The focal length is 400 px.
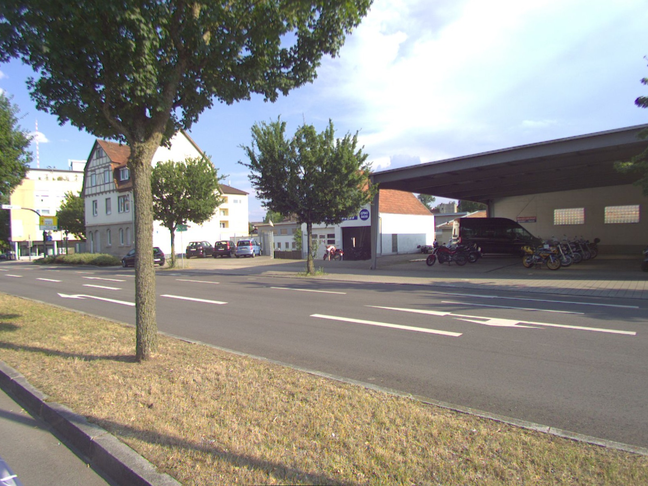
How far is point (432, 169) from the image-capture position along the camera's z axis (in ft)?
62.6

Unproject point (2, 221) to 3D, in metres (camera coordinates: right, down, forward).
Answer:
(-61.61, -3.99, 73.37)

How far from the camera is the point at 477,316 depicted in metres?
8.30

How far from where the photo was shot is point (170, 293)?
43.4 feet

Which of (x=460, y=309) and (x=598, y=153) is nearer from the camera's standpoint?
(x=460, y=309)

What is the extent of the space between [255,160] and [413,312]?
42.2 feet

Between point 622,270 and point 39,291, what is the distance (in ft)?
73.7

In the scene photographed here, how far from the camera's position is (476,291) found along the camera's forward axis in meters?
12.5

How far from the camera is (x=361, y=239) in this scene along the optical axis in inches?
1452

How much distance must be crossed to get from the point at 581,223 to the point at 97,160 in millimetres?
43550

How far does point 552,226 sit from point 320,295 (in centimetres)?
2881

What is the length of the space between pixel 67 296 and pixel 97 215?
104 feet

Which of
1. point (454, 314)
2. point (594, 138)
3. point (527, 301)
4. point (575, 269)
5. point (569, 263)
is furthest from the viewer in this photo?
point (569, 263)

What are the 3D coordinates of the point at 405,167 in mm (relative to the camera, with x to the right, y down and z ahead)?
(3862, -3531, 19619)

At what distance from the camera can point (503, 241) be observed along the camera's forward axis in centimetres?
2753

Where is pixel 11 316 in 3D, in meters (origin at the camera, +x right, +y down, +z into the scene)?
(-6.37, 1.46, 7.81)

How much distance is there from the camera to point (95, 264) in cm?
3222

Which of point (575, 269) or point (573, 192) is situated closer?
point (575, 269)

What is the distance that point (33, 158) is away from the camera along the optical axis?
12.2 metres

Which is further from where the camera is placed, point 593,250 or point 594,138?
point 593,250

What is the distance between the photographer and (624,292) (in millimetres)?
11856

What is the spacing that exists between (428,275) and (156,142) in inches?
602

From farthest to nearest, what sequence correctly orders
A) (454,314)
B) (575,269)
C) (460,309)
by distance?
(575,269)
(460,309)
(454,314)
